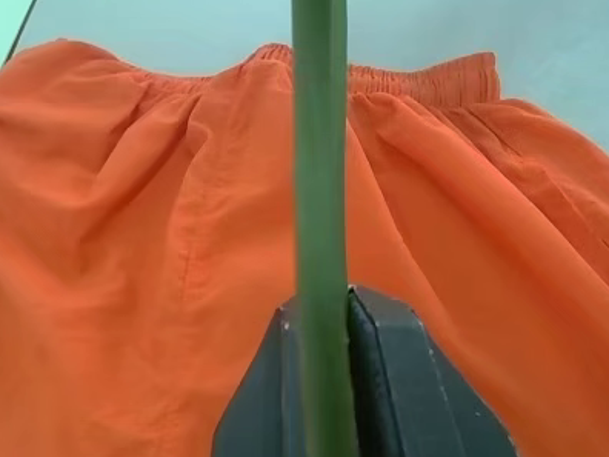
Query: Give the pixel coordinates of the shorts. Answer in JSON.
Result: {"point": [63, 337]}
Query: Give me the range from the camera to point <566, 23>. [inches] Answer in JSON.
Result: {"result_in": 14.8}
